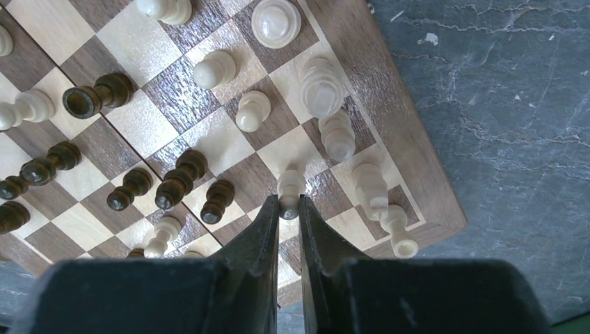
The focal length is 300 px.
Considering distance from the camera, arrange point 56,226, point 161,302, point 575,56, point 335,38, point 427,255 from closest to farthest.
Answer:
1. point 161,302
2. point 335,38
3. point 575,56
4. point 56,226
5. point 427,255

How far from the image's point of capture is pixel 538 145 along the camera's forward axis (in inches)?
7.37

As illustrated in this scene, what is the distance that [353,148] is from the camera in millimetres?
123

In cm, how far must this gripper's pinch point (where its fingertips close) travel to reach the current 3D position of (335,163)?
3.9

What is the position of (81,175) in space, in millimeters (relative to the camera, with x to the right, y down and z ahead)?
(-129, 5, 180)

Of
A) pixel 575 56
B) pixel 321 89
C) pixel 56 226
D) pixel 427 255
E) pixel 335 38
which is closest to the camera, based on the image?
pixel 321 89

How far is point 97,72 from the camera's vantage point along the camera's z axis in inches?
5.99

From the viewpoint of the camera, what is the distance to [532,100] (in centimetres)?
17.5

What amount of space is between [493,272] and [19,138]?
228mm

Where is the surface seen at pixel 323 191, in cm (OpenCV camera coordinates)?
(1.7, 1.4, 17.8)

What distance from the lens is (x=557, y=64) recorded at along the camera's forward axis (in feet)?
0.544

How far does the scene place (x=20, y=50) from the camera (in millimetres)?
149

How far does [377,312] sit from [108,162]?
0.187 meters

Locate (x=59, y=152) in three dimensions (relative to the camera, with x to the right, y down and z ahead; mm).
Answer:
(-129, -8, 163)

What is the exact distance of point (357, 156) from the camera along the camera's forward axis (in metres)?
0.168

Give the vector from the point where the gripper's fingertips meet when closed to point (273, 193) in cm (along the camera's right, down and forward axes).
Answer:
(-1.0, -0.2, 3.0)

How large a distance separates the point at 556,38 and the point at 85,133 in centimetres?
26.3

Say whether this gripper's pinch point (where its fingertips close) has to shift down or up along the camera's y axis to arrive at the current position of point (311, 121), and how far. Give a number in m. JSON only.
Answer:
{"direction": "up", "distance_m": 0.042}

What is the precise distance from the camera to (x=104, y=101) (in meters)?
0.138

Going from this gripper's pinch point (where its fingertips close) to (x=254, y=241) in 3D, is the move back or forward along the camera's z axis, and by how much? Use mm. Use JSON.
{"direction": "back", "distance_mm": 61}

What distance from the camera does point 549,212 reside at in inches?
8.20

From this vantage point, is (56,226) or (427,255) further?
(427,255)

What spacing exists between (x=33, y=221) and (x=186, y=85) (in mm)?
149

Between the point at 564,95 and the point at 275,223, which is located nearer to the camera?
the point at 275,223

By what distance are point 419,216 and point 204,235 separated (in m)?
0.137

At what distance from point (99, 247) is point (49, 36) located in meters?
0.135

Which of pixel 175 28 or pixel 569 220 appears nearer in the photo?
pixel 175 28
